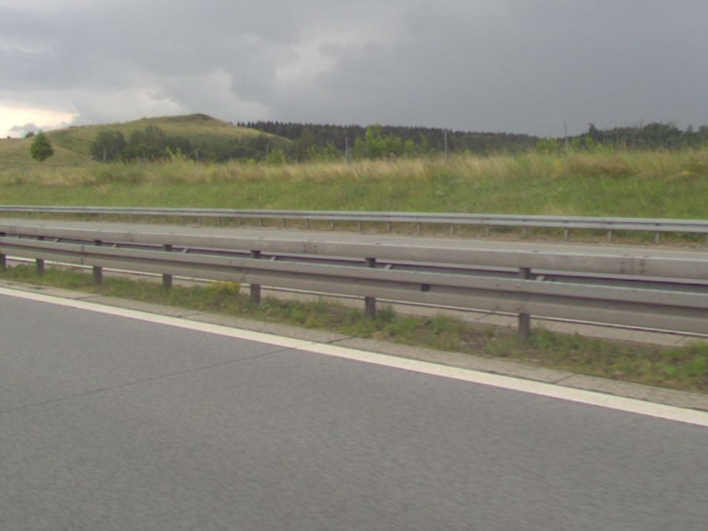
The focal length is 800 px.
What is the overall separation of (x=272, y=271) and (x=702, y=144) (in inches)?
730

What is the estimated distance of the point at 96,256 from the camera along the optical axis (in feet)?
41.0

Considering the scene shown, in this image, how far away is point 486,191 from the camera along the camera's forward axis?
27044 millimetres

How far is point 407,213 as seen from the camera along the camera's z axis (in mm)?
27709

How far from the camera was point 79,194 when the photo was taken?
4599 centimetres

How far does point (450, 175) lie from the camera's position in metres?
29.2

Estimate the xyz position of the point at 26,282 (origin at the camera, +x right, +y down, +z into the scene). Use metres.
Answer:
(-5.46, 0.25, 13.59)

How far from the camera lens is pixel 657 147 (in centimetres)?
2405

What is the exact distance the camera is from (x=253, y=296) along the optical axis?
11955 mm

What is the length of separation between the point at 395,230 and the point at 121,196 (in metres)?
21.0

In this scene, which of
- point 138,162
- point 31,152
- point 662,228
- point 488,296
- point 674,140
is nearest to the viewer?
point 488,296

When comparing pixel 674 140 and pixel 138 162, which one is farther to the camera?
pixel 138 162

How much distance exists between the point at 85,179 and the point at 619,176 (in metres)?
32.8

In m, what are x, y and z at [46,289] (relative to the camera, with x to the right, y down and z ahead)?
(-4.80, 0.34, 12.71)

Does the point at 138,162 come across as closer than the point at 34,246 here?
No

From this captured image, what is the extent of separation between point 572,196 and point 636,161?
7.49 ft

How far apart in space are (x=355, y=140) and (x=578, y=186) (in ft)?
66.4

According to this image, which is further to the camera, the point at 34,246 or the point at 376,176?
the point at 376,176

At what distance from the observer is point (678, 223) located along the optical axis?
2003 cm

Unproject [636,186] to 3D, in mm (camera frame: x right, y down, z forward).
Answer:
(8538, -2315, 23614)

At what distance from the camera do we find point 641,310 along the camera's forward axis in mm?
6547

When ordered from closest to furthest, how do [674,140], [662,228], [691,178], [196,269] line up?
[196,269] < [662,228] < [691,178] < [674,140]

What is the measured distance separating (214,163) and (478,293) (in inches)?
1308
